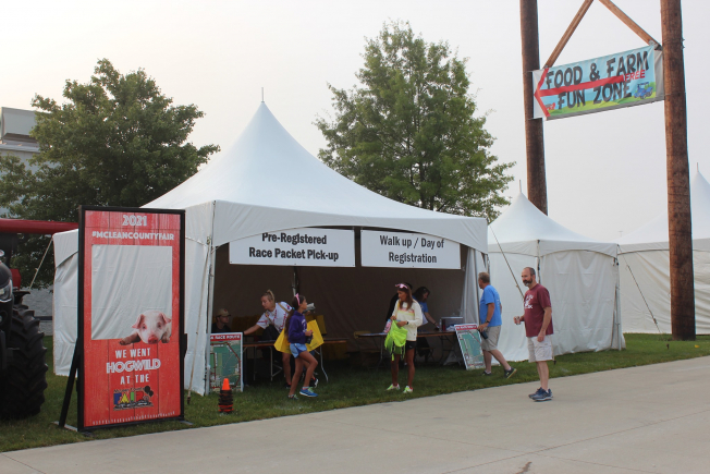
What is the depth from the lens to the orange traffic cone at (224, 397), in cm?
729.7
